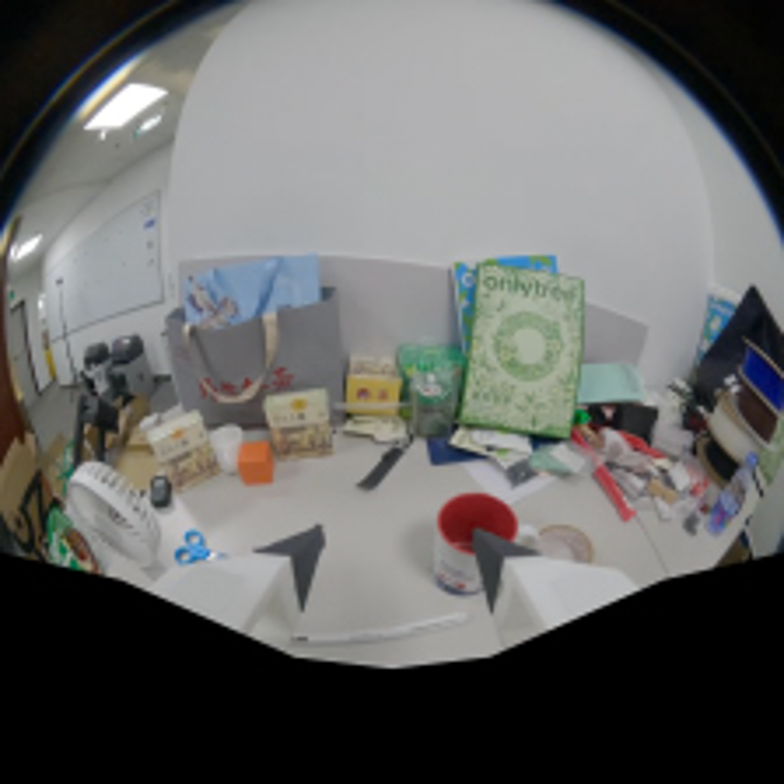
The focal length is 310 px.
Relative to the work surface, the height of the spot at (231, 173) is 0.515 metres.
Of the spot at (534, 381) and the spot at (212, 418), the spot at (212, 418) is lower.
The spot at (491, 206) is 0.409 metres above the work surface.
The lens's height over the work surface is 0.337 metres.
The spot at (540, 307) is 0.232 metres above the work surface.
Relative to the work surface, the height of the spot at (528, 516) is 0.000 metres.
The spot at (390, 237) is 0.333 metres above the work surface.
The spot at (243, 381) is 0.128 metres above the work surface.
